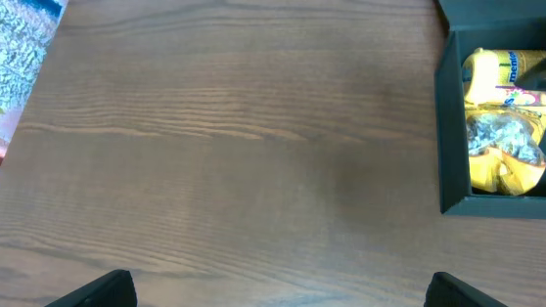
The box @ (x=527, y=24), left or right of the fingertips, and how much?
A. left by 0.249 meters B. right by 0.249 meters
B
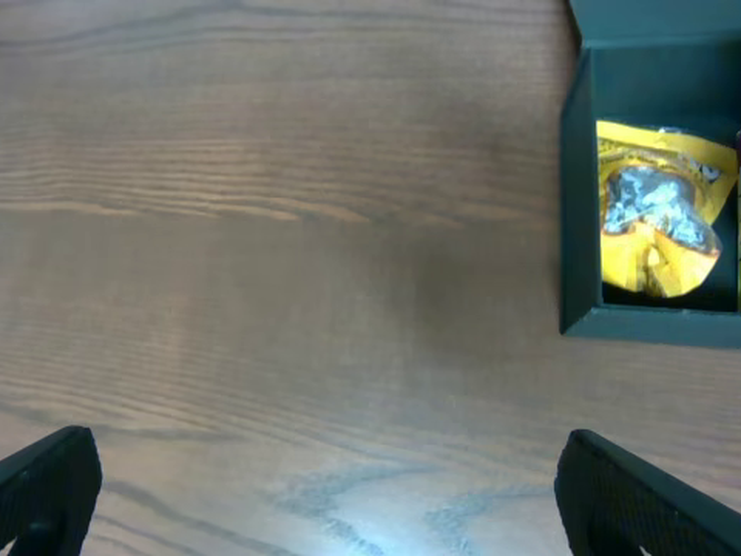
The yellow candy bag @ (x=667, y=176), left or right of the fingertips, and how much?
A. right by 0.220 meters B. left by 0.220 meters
A
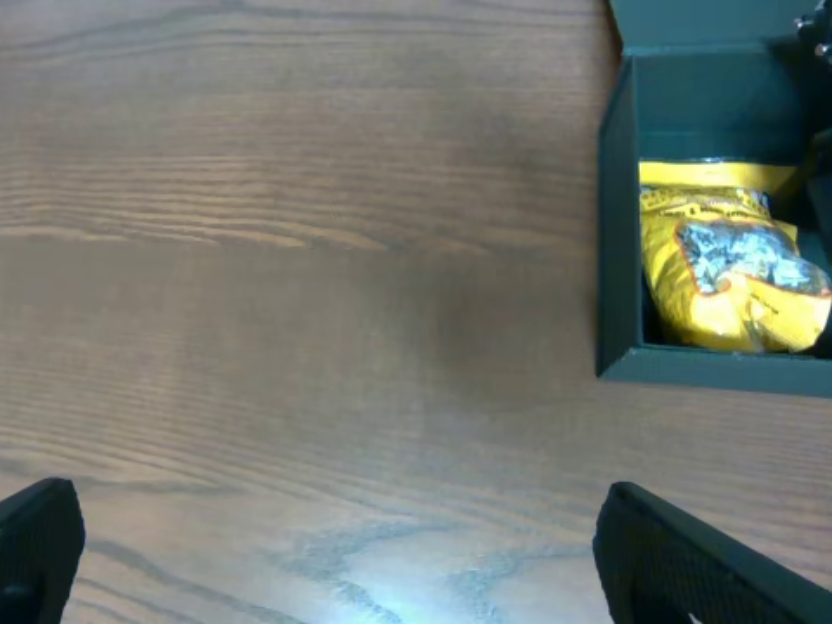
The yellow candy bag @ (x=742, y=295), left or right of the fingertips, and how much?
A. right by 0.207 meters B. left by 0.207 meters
A
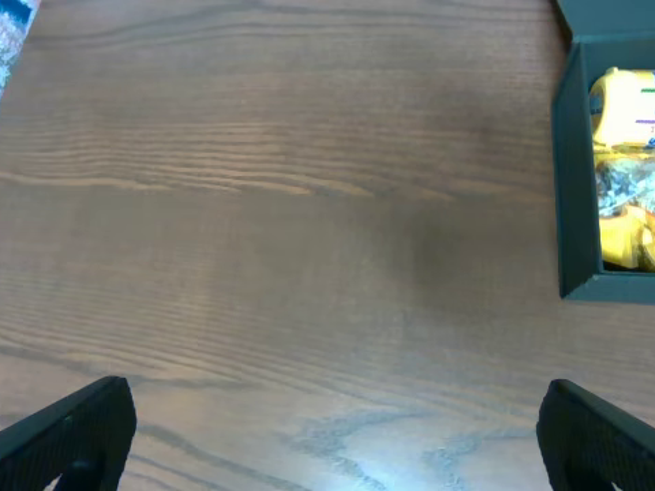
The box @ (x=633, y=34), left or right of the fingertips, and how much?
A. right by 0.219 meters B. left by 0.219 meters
A
